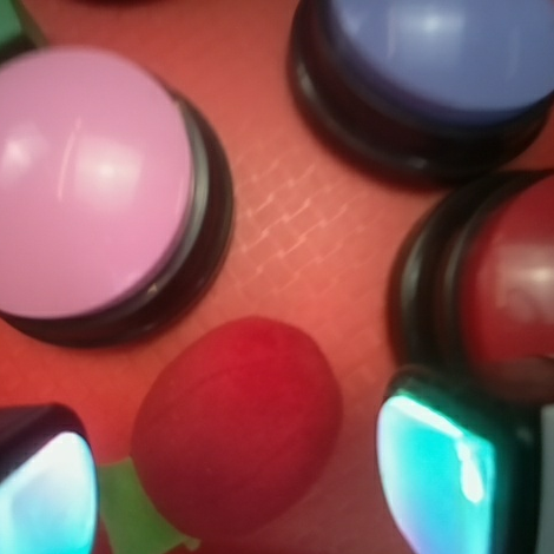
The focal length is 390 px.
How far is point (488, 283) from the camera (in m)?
0.09
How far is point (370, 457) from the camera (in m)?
0.11
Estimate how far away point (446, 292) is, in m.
0.10
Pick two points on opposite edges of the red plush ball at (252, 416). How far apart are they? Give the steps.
Actual span: about 5.1 cm
Endpoints: (149, 496), (326, 360)
Span in the image = sqrt((326 - 149)^2 + (496 - 360)^2) = 223 px
